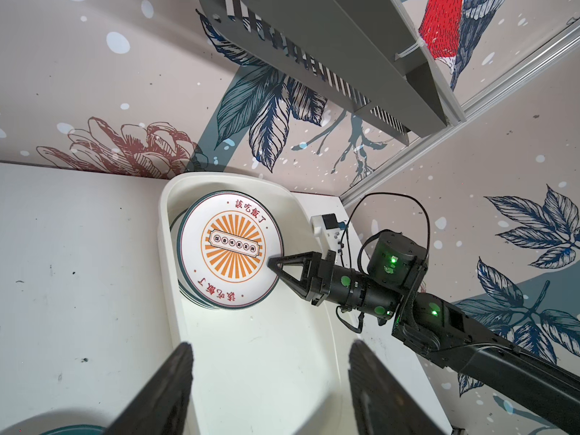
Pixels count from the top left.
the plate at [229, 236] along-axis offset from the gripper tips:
29.1 cm
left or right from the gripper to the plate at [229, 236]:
left
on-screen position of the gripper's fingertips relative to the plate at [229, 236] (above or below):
below
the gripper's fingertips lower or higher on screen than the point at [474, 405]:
higher
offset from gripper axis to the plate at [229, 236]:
left by 6.4 cm, down by 13.1 cm
